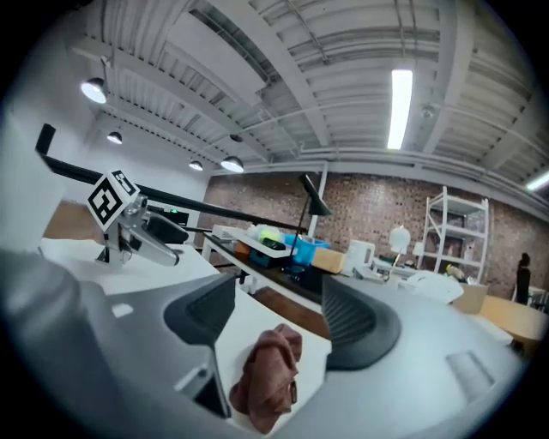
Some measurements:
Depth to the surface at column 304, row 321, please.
1.13 meters.
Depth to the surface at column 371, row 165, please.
2.19 meters.
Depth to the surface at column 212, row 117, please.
2.20 meters.
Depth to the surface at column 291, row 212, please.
3.08 meters.
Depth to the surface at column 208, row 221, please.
5.36 meters.
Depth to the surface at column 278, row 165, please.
3.47 meters.
